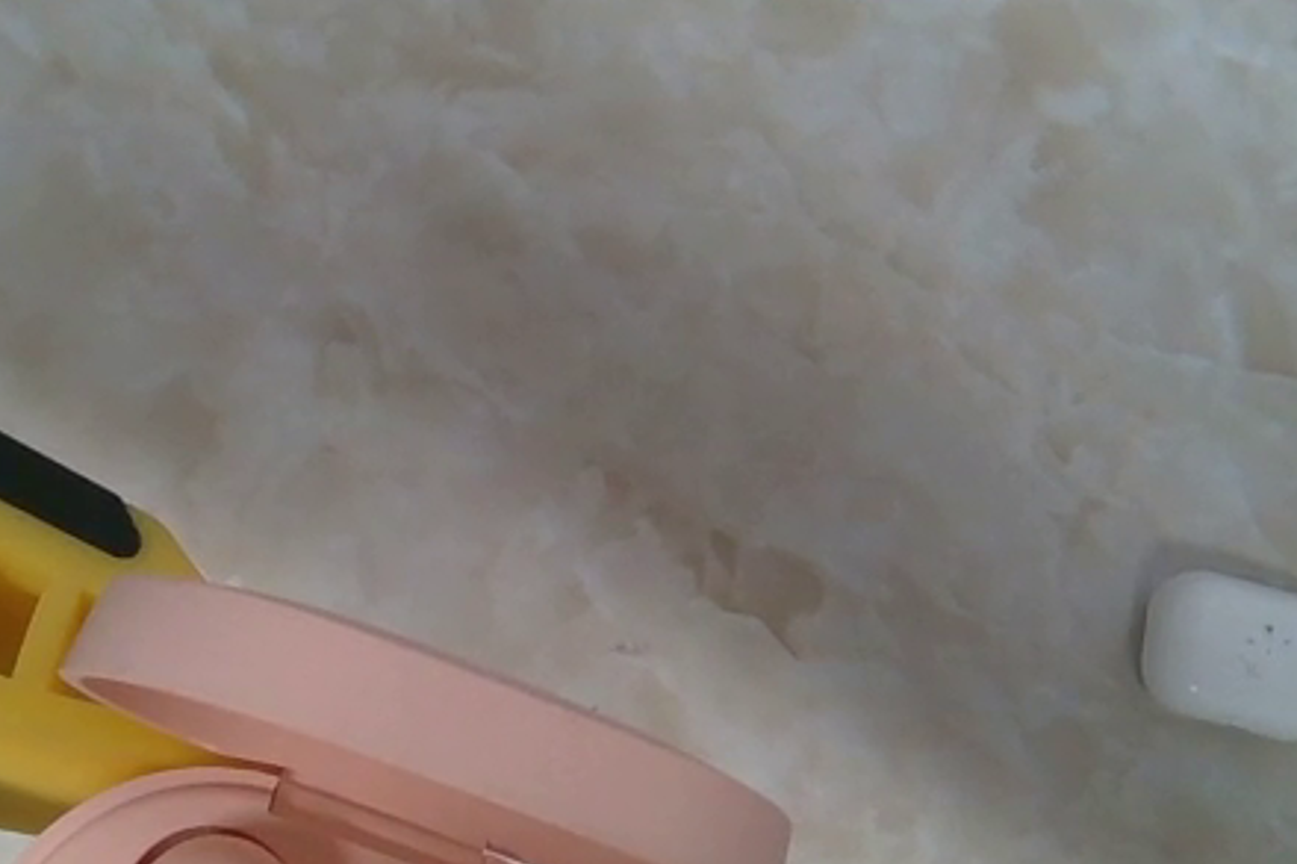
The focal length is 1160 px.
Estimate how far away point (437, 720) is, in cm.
7.9
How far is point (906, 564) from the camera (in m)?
0.356
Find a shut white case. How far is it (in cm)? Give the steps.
Position in the image: (1245, 650)
Endpoints: (1226, 725), (1261, 584)
Size in the image = √((1261 - 1226)² + (725 - 584)²) = 145 px
True size ≈ 4.3 cm
Depth = focal length × true size / size in the image = 1160 × 4.3 / 145 = 34.4 cm
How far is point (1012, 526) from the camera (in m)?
0.361
